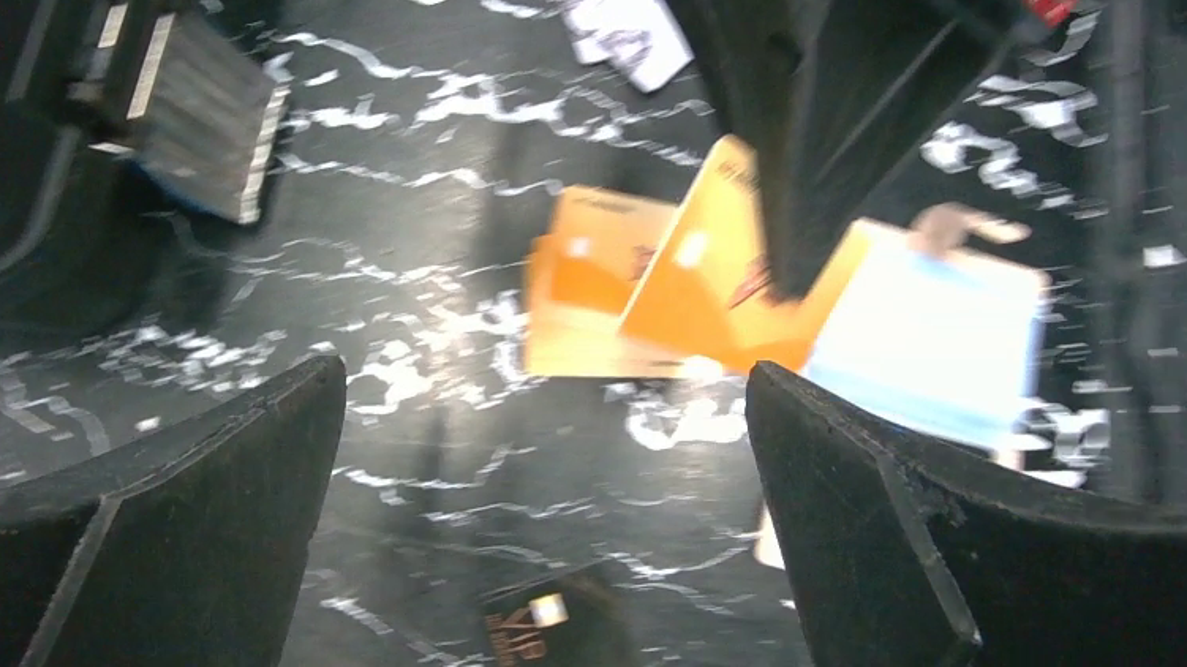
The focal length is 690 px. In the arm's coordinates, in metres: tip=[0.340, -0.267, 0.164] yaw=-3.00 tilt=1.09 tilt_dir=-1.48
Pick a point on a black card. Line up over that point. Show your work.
Black card: at (557, 615)
Where the gripper would land: (513, 408)
Offset right in the image: about 0.019 m
Offset up in the image: about -0.082 m
Image right, in the arm's axes = (cos(yaw), sin(yaw)) = (cos(-3.00), sin(-3.00)) = (-0.990, -0.141)
Image up, in the arm's axes = (-sin(yaw), cos(yaw)) = (0.141, -0.990)
Move = offset right * image right + offset up * image up = 0.019 * (-0.990, -0.141) + (-0.082) * (0.141, -0.990) = (-0.030, 0.079) m
New position = tip + move = (0.340, -0.267) + (-0.030, 0.079) = (0.310, -0.188) m
Distance to move = sqrt((-0.030)^2 + 0.079^2) = 0.085 m
Lined up already (within 0.02 m)? 0.085 >= 0.02, so no
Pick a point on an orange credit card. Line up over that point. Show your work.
Orange credit card: at (576, 346)
Where the gripper would land: (513, 408)
Offset right in the image: about 0.026 m
Offset up in the image: about 0.027 m
Image right, in the arm's axes = (cos(yaw), sin(yaw)) = (cos(-3.00), sin(-3.00)) = (-0.990, -0.141)
Image up, in the arm's axes = (-sin(yaw), cos(yaw)) = (0.141, -0.990)
Move = offset right * image right + offset up * image up = 0.026 * (-0.990, -0.141) + 0.027 * (0.141, -0.990) = (-0.022, -0.030) m
New position = tip + move = (0.340, -0.267) + (-0.022, -0.030) = (0.318, -0.297) m
Distance to move = sqrt((-0.022)^2 + (-0.030)^2) = 0.037 m
Lined up already (within 0.02 m)? 0.037 >= 0.02, so no
